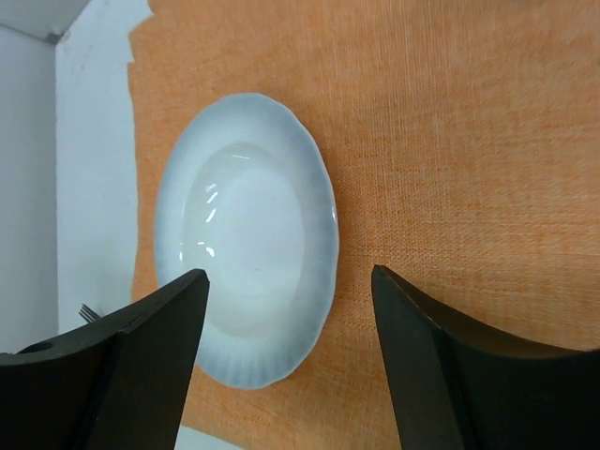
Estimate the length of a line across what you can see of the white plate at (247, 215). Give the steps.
Real size ≈ 17.4 cm
Edges: (246, 94), (246, 387)
Size in pixels = 387 − 94 = 293 px
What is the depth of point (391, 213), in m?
0.195
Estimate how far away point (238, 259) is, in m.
0.262
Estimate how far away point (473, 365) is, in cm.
6.0
